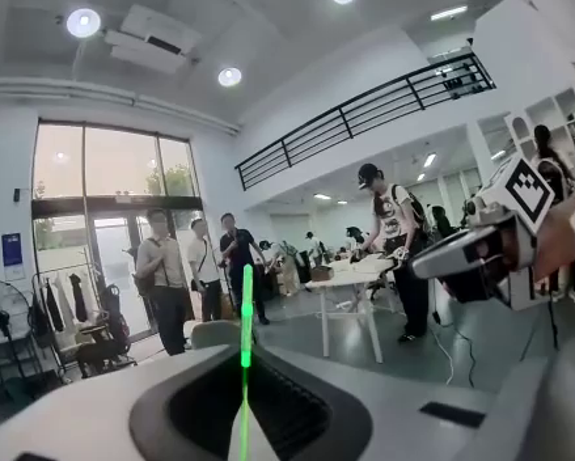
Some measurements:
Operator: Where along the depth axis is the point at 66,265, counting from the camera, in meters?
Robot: Approximately 1.788m
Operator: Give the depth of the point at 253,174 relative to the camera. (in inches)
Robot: Approximately 208.8in
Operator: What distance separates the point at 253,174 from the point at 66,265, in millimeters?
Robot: Approximately 4702mm
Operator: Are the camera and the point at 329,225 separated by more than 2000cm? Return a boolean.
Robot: False
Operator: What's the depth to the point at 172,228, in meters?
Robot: Approximately 3.682m
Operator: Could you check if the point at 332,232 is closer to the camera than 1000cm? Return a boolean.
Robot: True
